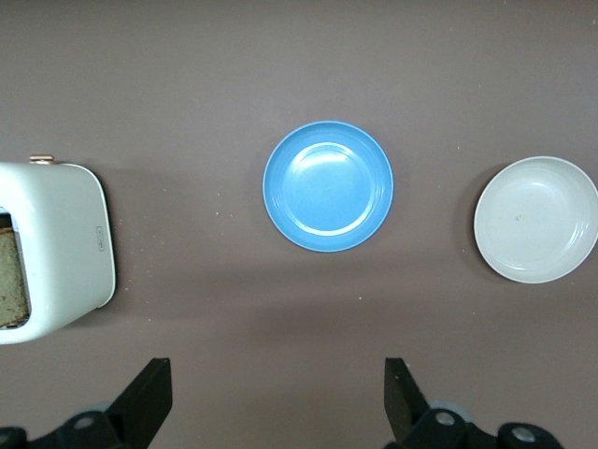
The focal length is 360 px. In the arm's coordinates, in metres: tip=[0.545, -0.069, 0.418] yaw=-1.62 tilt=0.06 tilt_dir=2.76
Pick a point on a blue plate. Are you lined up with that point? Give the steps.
Blue plate: pixel (329, 173)
Going straight down, the gripper lands at: (300, 230)
Gap right in the image ≈ 0.047 m
Gap up in the image ≈ 0.088 m
Image right, in the arm's axes = (cos(yaw), sin(yaw)) = (cos(-1.62), sin(-1.62)) = (-0.049, -0.999)
Image up, in the arm's axes = (-sin(yaw), cos(yaw)) = (0.999, -0.049)
Move = gap right × image right + gap up × image up = 0.047 × (-0.049, -0.999) + 0.088 × (0.999, -0.049) = (0.086, -0.051) m
New position = tip + move = (0.545, -0.069) + (0.086, -0.051) = (0.631, -0.120) m
Distance to move = √(0.086² + (-0.051)²) = 0.100 m
Lined up (within 0.02 m)? 0.100 ≥ 0.02, so no
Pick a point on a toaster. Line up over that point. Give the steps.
Toaster: pixel (52, 201)
Going straight down, the gripper lands at: (300, 230)
Gap right in the image ≈ -0.307 m
Gap up in the image ≈ 0.061 m
Image right, in the arm's axes = (cos(yaw), sin(yaw)) = (cos(-1.62), sin(-1.62)) = (-0.049, -0.999)
Image up, in the arm's axes = (-sin(yaw), cos(yaw)) = (0.999, -0.049)
Move = gap right × image right + gap up × image up = -0.307 × (-0.049, -0.999) + 0.061 × (0.999, -0.049) = (0.076, 0.304) m
New position = tip + move = (0.545, -0.069) + (0.076, 0.304) = (0.621, 0.235) m
Distance to move = √(0.076² + 0.304²) = 0.313 m
Lined up before moving (within 0.02 m)? 0.313 ≥ 0.02, so no
